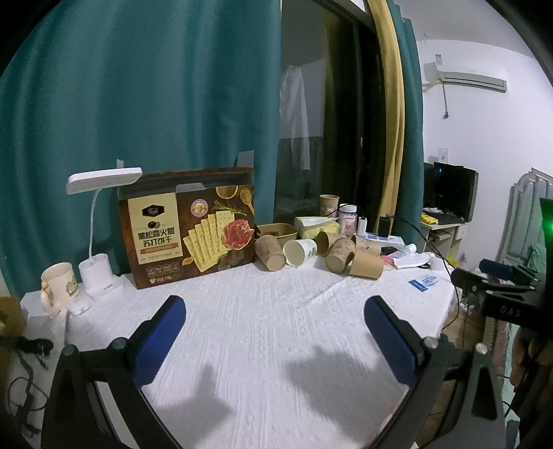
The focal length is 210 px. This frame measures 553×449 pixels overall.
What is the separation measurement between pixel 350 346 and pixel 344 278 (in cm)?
23.4

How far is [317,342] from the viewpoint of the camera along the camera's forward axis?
327mm

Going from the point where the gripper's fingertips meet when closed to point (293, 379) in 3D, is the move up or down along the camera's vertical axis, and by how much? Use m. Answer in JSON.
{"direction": "down", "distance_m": 0.174}

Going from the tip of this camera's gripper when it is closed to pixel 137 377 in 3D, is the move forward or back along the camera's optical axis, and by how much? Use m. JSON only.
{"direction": "back", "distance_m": 0.078}

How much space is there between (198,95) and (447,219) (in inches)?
67.88

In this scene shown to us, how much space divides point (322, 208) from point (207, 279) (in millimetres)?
506

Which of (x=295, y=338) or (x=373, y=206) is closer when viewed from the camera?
(x=295, y=338)

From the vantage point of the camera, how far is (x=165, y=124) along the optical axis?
0.459 m

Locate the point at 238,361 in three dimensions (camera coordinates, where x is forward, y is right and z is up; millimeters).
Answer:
(285, -55, -196)

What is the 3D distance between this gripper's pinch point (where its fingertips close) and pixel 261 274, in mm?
419

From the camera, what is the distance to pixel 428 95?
1457 millimetres

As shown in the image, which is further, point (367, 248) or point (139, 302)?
point (367, 248)

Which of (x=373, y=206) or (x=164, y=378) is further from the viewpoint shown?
(x=373, y=206)

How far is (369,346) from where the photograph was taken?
0.303 m

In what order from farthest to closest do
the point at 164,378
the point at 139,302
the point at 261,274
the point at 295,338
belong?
the point at 261,274 > the point at 139,302 > the point at 295,338 > the point at 164,378

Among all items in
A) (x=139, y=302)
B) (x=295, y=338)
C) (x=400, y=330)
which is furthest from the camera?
(x=139, y=302)

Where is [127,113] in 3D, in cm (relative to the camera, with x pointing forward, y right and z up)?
(38.0, -37.5, 31.2)

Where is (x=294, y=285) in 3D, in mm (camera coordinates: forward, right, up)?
(498, 48, -120)

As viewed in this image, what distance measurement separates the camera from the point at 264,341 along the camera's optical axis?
33.0 cm

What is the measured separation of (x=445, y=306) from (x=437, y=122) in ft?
7.151

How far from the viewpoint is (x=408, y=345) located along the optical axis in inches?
2.45

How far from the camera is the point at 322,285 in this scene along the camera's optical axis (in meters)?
0.495

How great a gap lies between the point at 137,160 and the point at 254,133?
342 mm

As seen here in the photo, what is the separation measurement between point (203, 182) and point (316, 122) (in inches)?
48.42

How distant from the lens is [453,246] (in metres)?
1.411

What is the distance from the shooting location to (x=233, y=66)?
18.50 inches

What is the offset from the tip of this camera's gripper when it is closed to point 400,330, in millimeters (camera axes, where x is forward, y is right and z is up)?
(-59, 53, -5)
